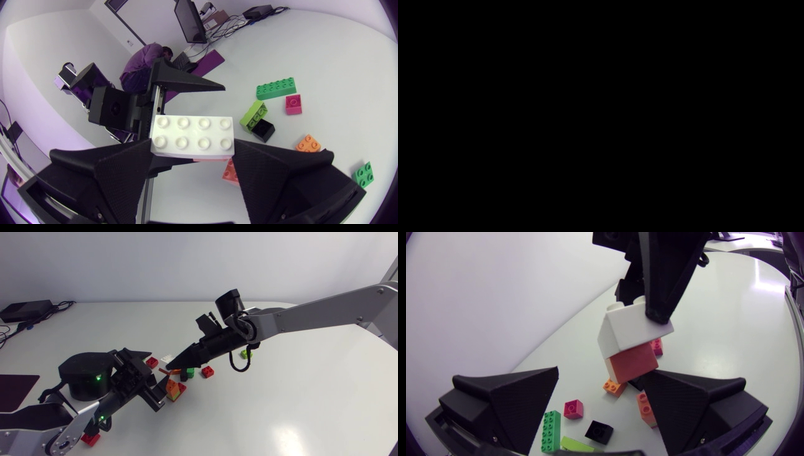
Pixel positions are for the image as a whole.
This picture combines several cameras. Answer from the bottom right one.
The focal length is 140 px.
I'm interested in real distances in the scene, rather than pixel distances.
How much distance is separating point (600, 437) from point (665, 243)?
0.24 m

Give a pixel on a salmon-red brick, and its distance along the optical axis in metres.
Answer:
[634,361], 0.082 metres

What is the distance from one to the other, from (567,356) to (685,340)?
0.34 metres

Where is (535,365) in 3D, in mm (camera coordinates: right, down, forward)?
(-242, 124, 498)

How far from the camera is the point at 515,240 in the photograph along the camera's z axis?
476 millimetres

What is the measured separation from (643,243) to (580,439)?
0.908ft

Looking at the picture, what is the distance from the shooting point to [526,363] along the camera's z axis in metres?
0.55

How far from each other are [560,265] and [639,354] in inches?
27.27

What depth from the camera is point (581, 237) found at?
2.161 ft

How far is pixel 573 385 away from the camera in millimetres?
320

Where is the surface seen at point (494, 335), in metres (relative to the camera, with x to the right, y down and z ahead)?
(-0.483, 0.011, 0.524)

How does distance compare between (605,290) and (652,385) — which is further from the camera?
(605,290)

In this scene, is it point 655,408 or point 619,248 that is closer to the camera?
point 655,408

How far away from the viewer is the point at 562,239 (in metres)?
0.61

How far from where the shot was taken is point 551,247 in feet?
1.93

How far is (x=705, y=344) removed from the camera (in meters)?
0.22

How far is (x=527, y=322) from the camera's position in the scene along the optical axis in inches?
23.98
